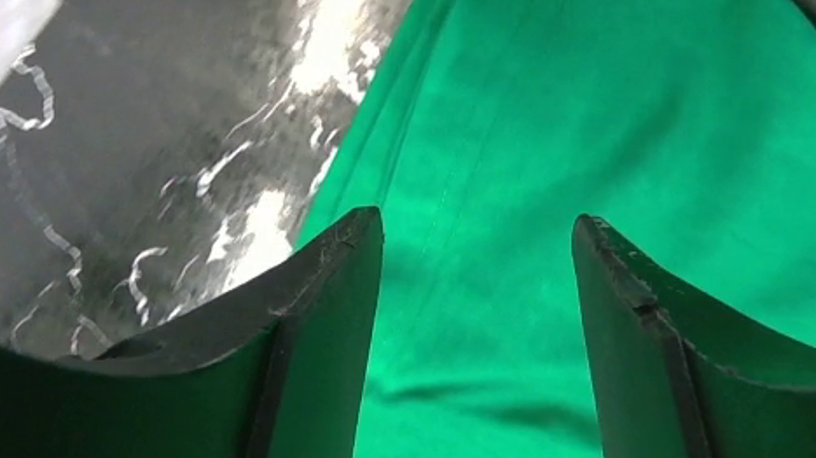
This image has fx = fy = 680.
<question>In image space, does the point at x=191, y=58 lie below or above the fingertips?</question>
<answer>Above.</answer>
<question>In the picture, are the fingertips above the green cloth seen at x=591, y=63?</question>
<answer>No.</answer>
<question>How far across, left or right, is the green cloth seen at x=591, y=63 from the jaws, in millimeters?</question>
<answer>Right by 26 millimeters.</answer>
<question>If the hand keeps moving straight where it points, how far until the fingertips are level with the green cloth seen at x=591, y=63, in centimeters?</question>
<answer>3.5 centimeters.</answer>
